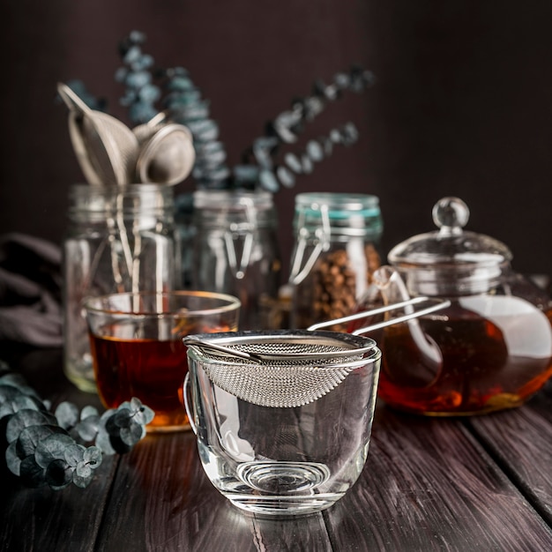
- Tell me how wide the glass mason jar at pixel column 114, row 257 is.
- about 8.9 centimetres
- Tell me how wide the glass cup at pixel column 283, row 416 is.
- about 9.5 centimetres
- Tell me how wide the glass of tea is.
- about 9.4 centimetres
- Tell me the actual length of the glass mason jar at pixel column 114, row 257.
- about 15.0 centimetres
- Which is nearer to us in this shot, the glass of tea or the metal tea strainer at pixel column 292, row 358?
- the metal tea strainer
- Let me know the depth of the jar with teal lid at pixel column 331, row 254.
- about 101.7 centimetres
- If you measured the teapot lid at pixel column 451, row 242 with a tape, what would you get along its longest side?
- about 7.6 centimetres
